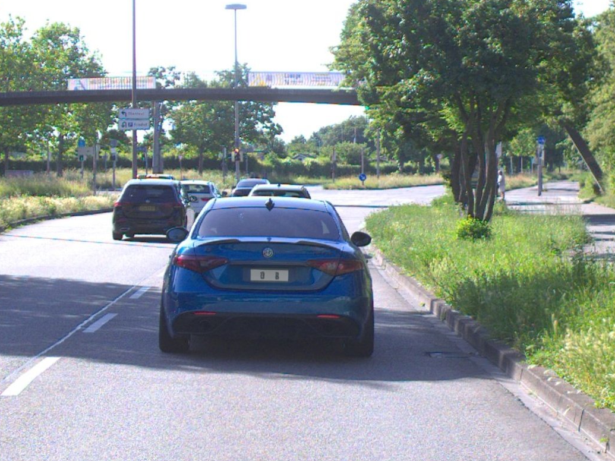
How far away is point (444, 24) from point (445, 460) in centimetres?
2887

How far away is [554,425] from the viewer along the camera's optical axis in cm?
1325

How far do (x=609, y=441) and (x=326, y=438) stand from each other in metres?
1.70

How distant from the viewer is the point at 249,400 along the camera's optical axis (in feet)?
47.3

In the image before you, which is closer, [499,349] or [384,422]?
[384,422]

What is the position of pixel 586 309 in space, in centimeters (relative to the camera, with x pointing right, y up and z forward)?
(254, -71, 1851)

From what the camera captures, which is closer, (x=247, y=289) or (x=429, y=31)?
(x=247, y=289)

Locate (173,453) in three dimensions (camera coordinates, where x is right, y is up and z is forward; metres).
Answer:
(-0.76, -1.26, 11.60)

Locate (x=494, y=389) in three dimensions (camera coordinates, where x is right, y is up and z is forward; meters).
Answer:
(1.42, -1.20, 15.56)

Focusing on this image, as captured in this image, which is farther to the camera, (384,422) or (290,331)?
(290,331)

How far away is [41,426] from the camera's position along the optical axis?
12.7 metres

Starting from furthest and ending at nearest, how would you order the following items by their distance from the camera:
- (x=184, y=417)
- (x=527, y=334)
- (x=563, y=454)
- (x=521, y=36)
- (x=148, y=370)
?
(x=521, y=36) → (x=527, y=334) → (x=148, y=370) → (x=184, y=417) → (x=563, y=454)

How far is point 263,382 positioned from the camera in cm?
1563

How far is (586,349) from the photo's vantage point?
14.2 m

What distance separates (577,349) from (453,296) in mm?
9260

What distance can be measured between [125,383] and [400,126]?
188 ft

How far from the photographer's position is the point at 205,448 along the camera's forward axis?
11866mm

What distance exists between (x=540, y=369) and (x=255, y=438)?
4.11 metres

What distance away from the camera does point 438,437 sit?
12499mm

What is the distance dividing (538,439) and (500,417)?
1.05m

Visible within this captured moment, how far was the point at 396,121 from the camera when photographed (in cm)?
7181

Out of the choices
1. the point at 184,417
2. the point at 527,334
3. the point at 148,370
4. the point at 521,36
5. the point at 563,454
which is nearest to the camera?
the point at 563,454

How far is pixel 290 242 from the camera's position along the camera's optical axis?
16.9m
